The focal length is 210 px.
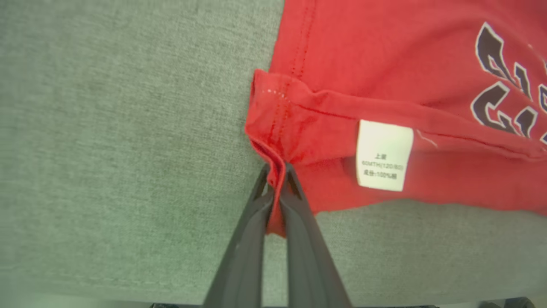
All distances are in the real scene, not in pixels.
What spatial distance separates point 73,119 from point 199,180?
2.45 inches

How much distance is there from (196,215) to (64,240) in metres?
0.062

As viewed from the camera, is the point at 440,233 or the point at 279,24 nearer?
the point at 279,24

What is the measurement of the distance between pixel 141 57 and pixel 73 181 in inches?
2.60

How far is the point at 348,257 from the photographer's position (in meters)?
0.127

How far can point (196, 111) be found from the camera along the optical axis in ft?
0.332

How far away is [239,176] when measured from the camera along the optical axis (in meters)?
0.109

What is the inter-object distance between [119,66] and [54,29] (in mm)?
30

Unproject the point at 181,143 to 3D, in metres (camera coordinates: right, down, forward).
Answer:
(-0.046, -0.009, 0.101)

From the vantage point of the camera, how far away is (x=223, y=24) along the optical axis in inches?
3.96

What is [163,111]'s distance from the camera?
0.098 meters

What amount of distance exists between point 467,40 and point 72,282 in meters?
0.276

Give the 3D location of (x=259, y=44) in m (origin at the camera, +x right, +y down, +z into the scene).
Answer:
(-0.008, -0.061, 0.105)

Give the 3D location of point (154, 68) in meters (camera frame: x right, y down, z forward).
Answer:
(-0.057, -0.044, 0.095)

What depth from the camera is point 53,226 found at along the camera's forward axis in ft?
0.296

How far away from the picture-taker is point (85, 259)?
0.095m

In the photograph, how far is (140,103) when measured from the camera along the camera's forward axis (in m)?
0.095

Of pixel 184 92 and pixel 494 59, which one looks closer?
pixel 184 92

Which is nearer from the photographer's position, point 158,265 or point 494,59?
point 158,265

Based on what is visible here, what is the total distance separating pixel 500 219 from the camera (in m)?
0.153
